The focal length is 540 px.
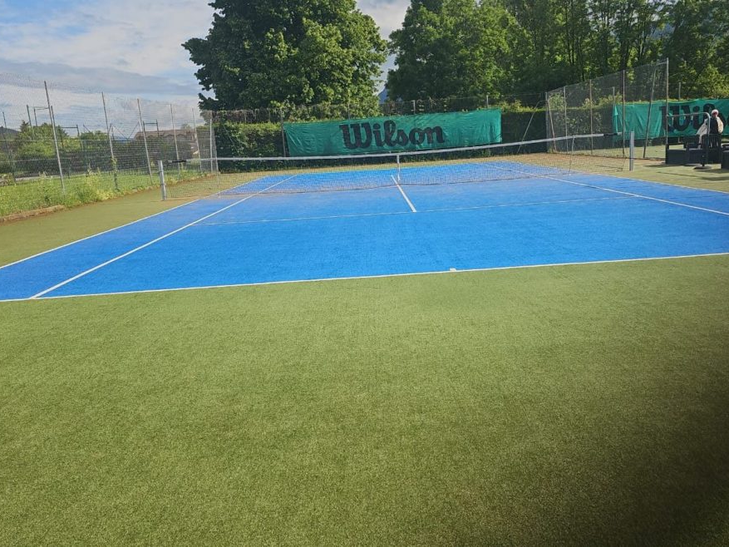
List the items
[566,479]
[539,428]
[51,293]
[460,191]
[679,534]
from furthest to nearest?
[460,191]
[51,293]
[539,428]
[566,479]
[679,534]

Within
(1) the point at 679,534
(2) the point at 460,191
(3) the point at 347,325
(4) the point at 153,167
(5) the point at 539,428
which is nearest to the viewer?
(1) the point at 679,534

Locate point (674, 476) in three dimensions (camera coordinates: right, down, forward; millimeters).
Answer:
(1454, 953, 2428)

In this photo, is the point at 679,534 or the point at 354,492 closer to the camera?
the point at 679,534

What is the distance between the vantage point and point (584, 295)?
5141 mm

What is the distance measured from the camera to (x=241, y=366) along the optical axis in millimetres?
4112

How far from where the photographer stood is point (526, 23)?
5277 centimetres

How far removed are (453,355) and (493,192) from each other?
35.5ft

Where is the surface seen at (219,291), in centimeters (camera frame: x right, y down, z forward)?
(-166, 21, 630)

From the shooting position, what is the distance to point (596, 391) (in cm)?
327

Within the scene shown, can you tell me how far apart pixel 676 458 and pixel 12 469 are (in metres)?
3.43

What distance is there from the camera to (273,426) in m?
3.20

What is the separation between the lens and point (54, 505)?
8.59ft

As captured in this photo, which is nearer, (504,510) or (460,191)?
(504,510)

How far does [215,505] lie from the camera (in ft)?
8.24

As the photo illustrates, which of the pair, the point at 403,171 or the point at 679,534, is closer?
the point at 679,534

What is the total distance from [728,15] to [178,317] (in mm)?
50363

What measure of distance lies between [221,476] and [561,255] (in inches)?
212

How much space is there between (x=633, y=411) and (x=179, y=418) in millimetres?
2717

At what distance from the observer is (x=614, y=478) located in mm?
2447

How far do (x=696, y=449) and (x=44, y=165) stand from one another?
19.1 metres

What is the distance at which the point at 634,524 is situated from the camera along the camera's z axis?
216cm

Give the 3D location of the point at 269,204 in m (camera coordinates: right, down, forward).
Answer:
(-2.55, -1.89, 14.74)
